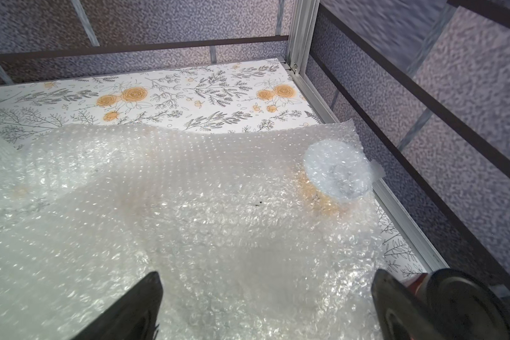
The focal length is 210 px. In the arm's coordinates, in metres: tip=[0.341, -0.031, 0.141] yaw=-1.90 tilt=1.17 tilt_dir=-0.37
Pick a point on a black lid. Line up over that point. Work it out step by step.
Black lid: at (460, 311)
Where the gripper would land: (253, 319)
Offset right in the picture ≈ 0.130 m
Offset up in the picture ≈ -0.002 m
Picture right, in the arm's axes = (cos(yaw), sin(yaw)) = (cos(-1.90), sin(-1.90)) = (-0.323, -0.946)
Picture up, in the arm's axes = (-sin(yaw), cos(yaw)) = (0.946, -0.323)
Move = offset right · picture right + offset up · picture up = 0.130 · (-0.323, -0.946) + (-0.002) · (0.946, -0.323) = (-0.044, -0.122) m
New position = tip + move = (0.341, -0.031) + (-0.044, -0.122) = (0.297, -0.153) m
Length of the move = √((-0.044)² + (-0.122)²) = 0.130 m
Already lined up (within 0.02 m)? 0.130 ≥ 0.02, so no
